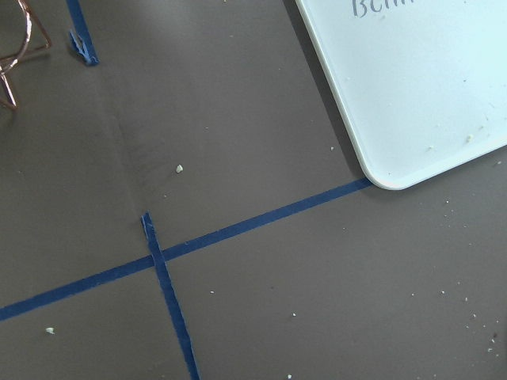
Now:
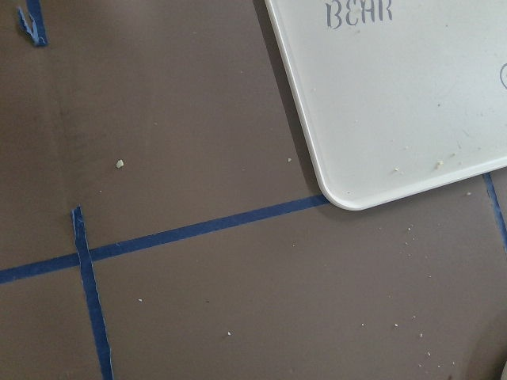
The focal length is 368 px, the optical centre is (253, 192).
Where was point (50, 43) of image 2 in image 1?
[101, 61]
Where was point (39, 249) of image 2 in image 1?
[117, 255]
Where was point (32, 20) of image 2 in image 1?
[82, 41]
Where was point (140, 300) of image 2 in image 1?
[212, 292]
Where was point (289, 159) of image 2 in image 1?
[332, 148]
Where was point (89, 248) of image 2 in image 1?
[161, 249]
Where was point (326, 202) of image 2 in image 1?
[370, 184]
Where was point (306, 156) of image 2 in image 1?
[346, 143]
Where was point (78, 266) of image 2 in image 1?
[154, 266]
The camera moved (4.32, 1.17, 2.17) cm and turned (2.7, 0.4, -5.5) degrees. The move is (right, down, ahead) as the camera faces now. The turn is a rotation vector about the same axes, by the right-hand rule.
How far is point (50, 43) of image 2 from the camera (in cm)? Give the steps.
Match in image 1: (101, 61)
Lens distortion: small
With the camera's turn undone = (101, 61) rotated by (-2.7, -0.4, 5.5) degrees = (113, 66)
Shift in x = 113 - 50 = 63 px
Pixels from centre = 113 - 253 = -140 px
Depth = (focal length · move right - pixels from centre · move ahead) / shift = (368 · 4.32 - (-140) · 2.17) / 63 = (1589.76 - (-303.8)) / 63 = 1893.56 / 63 = 30.1 cm
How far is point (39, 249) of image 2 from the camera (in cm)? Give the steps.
Match in image 1: (117, 255)
Lens distortion: small
With the camera's turn undone = (117, 255) rotated by (-2.7, -0.4, 5.5) degrees = (107, 260)
Shift in x = 107 - 39 = 68 px
Pixels from centre = 107 - 253 = -146 px
Depth = (focal length · move right - pixels from centre · move ahead) / shift = (368 · 4.32 - (-146) · 2.17) / 68 = (1589.76 - (-316.82)) / 68 = 1906.58 / 68 = 28.0 cm
